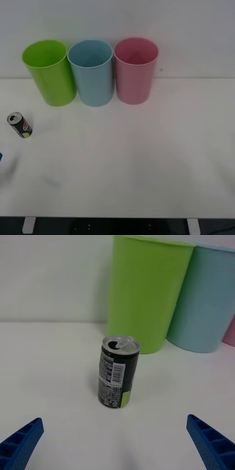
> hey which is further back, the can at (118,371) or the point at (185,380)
The point at (185,380)
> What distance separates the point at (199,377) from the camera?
Around 15.7 inches
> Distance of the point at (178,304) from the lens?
Around 18.6 inches
